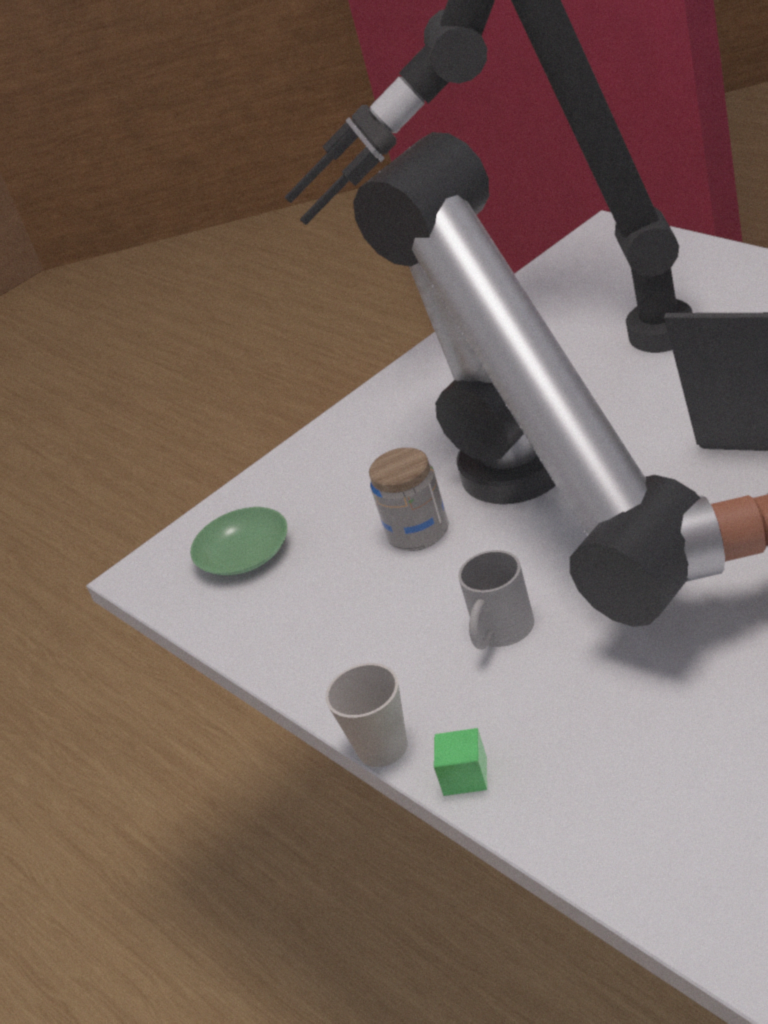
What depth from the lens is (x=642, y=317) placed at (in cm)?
197.5

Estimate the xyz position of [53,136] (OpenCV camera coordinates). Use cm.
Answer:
(-90.2, -102.5, 410.3)

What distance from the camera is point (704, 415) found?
174.6cm

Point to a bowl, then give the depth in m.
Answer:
(239, 540), 1.878 m

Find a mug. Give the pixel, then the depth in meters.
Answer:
[499,606], 1.580 meters

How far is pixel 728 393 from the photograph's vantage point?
1703mm

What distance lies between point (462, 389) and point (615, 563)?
365mm

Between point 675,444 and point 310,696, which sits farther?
point 675,444

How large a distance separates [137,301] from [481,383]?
2.467 metres

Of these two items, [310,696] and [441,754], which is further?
[310,696]

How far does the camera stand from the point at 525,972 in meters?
2.100

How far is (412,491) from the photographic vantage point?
172.6 cm

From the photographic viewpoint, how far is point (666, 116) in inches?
99.20

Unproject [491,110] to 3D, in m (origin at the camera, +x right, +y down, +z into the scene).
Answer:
(0.203, -0.759, 2.840)

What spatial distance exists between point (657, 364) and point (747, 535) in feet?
1.749

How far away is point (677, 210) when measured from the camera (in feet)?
8.626

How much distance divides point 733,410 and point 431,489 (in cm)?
35.8

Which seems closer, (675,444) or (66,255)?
(675,444)

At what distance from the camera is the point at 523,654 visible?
5.240 ft
